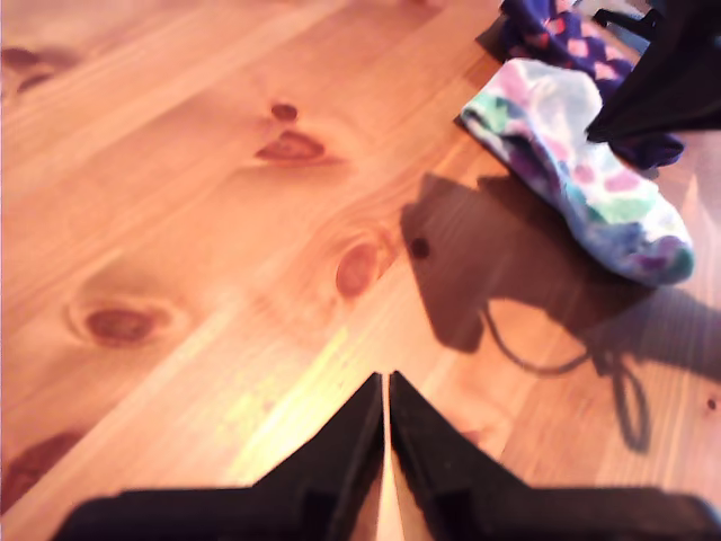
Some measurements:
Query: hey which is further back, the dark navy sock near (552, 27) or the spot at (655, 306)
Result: The dark navy sock near (552, 27).
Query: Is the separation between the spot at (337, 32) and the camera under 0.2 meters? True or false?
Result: False.
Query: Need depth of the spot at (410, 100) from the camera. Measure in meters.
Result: About 0.334 meters.
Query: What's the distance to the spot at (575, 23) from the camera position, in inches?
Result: About 16.1 inches.
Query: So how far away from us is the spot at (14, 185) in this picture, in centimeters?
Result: About 21.7 centimeters.
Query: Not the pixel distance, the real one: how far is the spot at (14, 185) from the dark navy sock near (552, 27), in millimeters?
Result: About 370 millimeters.
